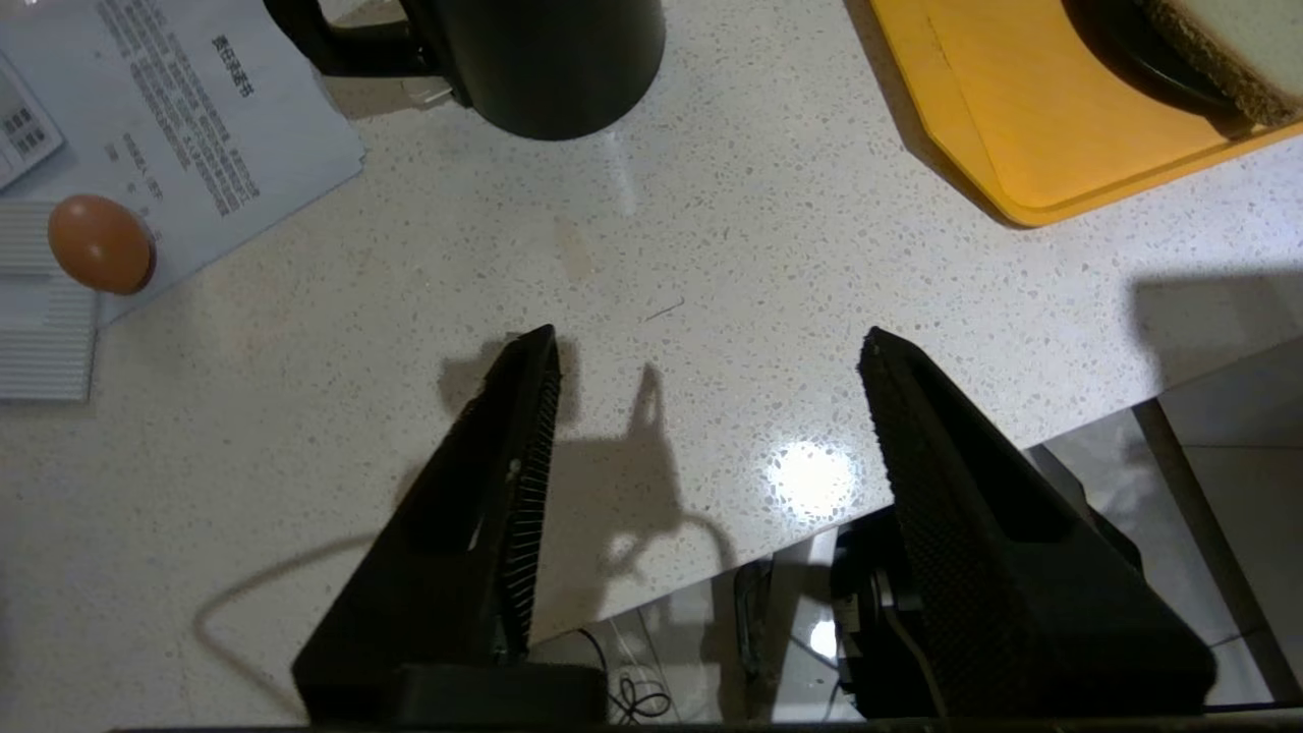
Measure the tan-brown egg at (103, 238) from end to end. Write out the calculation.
True size ≈ 5.1 cm
Edges: (81, 283), (120, 205)
Size in pixels = √((120 − 81)² + (283 − 205)²) = 87 px
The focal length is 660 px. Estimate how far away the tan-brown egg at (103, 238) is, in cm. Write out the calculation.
Depth = focal length × true size ÷ size in pixels = 660 × 5.1 ÷ 87 = 38.7 cm
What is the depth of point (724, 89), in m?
0.41
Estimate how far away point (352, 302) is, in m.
0.40
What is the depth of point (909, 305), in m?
0.39
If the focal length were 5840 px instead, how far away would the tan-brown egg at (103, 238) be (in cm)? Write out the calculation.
Depth = focal length × true size ÷ size in pixels = 5840 × 5.1 ÷ 87 = 342.3 cm
